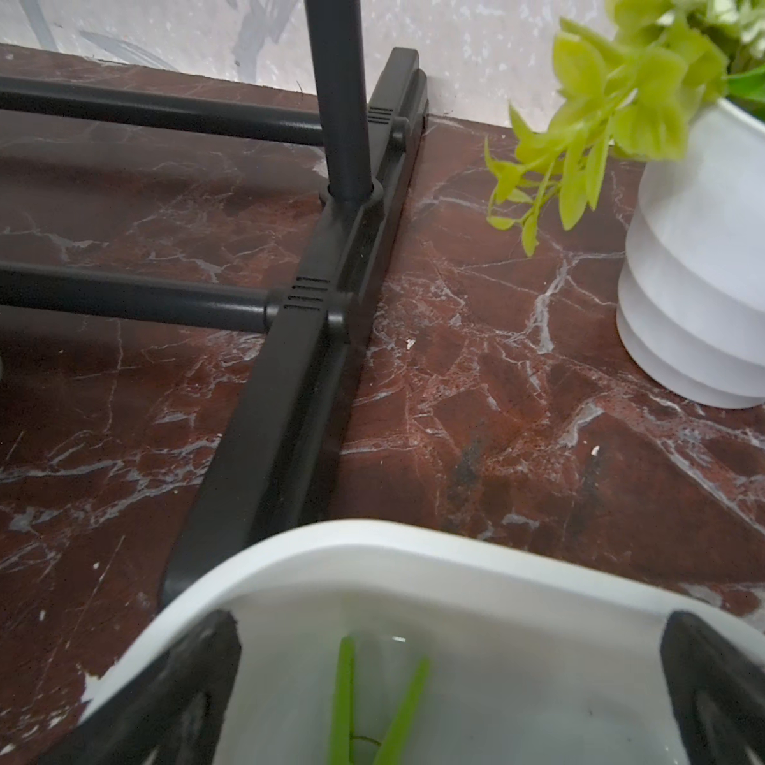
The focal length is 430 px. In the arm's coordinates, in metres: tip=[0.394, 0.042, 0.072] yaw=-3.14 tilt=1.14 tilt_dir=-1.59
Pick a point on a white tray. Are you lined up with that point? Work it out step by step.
White tray: pixel (445, 551)
Spot straight below the gripper: (439, 667)
Error right in the picture ≈ -0.001 m
Error up in the picture ≈ 0.015 m
Picture right, in the arm's axes = (cos(yaw), sin(yaw)) = (cos(-3.14), sin(-3.14)) = (-1.000, -0.002)
Picture up, in the arm's axes = (-sin(yaw), cos(yaw)) = (0.002, -1.000)
Move = error right × picture right + error up × picture up = -0.001 × (-1.000, -0.002) + 0.015 × (0.002, -1.000) = (0.001, -0.015) m
New position = tip + move = (0.394, 0.042) + (0.001, -0.015) = (0.395, 0.027) m
Distance to move = √(0.001² + (-0.015)²) = 0.015 m
Lined up (within 0.02 m)? 0.015 < 0.02, so yes
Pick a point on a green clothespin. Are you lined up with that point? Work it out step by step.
Green clothespin: pixel (343, 708)
Spot straight below the gripper: (439, 667)
Error right in the picture ≈ -0.028 m
Error up in the picture ≈ -0.011 m
Picture right, in the arm's axes = (cos(yaw), sin(yaw)) = (cos(-3.14), sin(-3.14)) = (-1.000, -0.002)
Picture up, in the arm's axes = (-sin(yaw), cos(yaw)) = (0.002, -1.000)
Move = error right × picture right + error up × picture up = -0.028 × (-1.000, -0.002) + (-0.011) × (0.002, -1.000) = (0.028, 0.011) m
New position = tip + move = (0.394, 0.042) + (0.028, 0.011) = (0.422, 0.053) m
Distance to move = √(0.028² + 0.011²) = 0.030 m
Lined up (within 0.02 m)? 0.030 ≥ 0.02, so no
